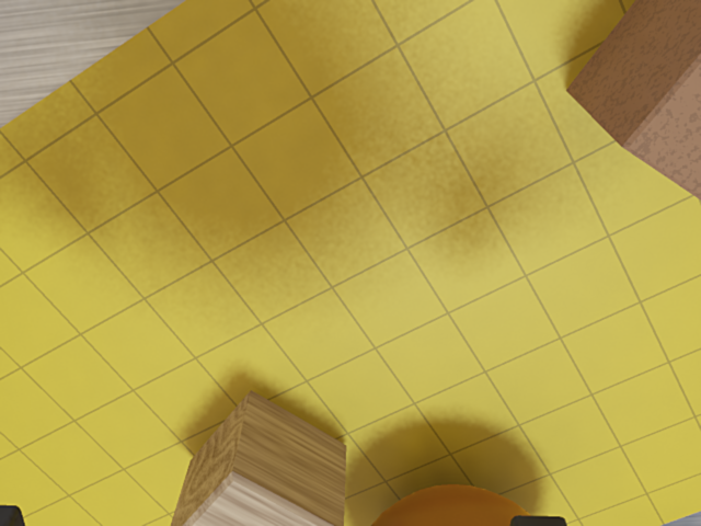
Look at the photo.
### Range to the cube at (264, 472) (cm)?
18.4 cm.

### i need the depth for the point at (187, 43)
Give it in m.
0.160 m.

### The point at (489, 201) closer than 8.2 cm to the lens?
No.

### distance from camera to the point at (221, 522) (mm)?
184 mm.

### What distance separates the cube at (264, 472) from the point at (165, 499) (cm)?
6.4 cm.

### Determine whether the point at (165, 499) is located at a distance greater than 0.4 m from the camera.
No.

